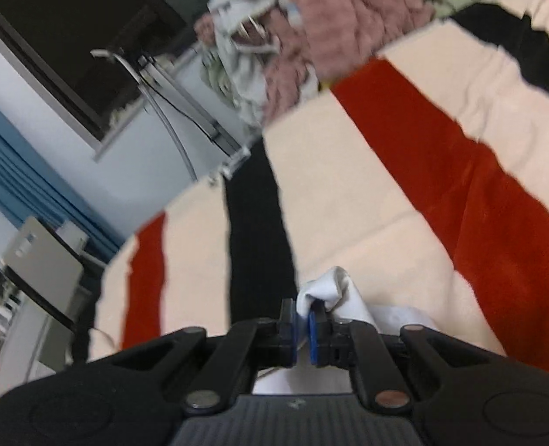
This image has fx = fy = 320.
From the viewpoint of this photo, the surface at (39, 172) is 5 ft away.
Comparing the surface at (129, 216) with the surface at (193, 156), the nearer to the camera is the surface at (193, 156).
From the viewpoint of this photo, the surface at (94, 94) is 5 ft away.
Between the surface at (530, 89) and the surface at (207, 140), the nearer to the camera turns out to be the surface at (530, 89).
